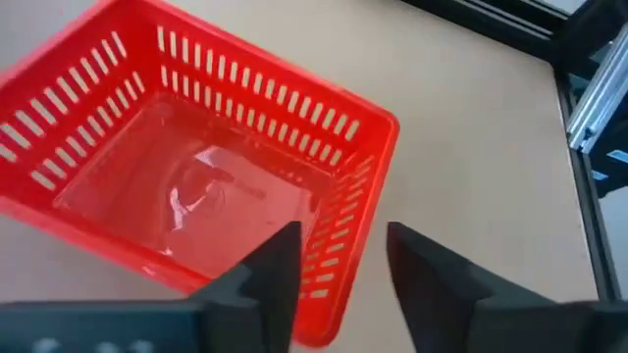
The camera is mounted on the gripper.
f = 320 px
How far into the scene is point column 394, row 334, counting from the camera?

19.5 centimetres

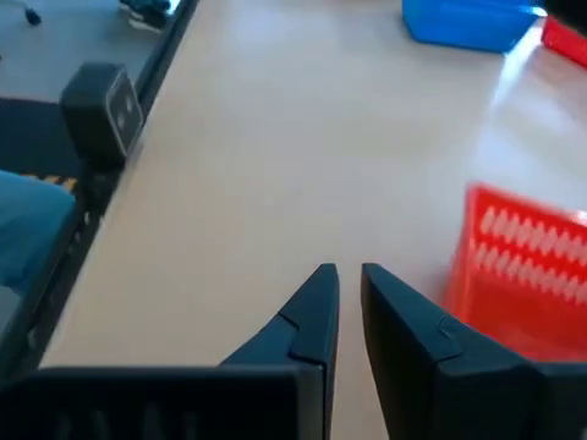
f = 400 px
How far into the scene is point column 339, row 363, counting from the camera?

19.6 centimetres

